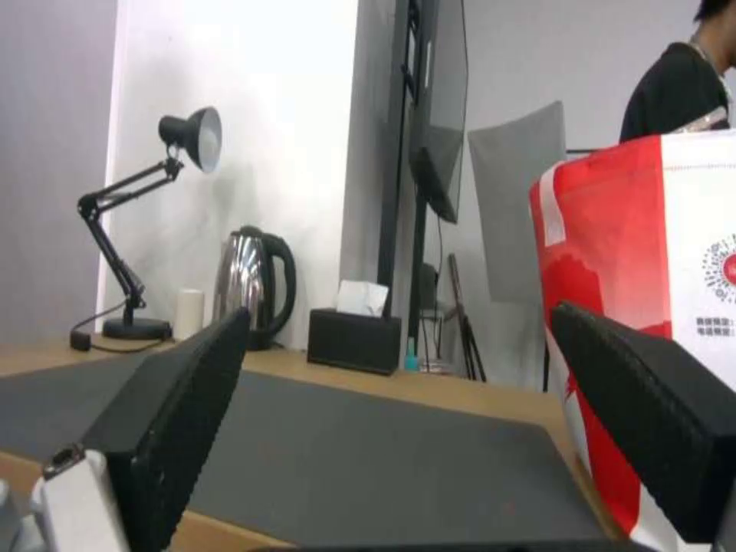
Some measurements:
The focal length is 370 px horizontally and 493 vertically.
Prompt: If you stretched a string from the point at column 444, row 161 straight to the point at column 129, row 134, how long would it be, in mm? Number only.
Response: 984

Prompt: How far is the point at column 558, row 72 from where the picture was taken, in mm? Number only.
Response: 2805

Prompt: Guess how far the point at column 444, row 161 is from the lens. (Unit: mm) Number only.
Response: 1088

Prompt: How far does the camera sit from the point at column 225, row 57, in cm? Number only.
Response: 107.6

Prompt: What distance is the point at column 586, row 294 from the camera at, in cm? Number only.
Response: 34.0

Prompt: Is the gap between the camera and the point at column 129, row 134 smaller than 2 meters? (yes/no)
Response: Yes

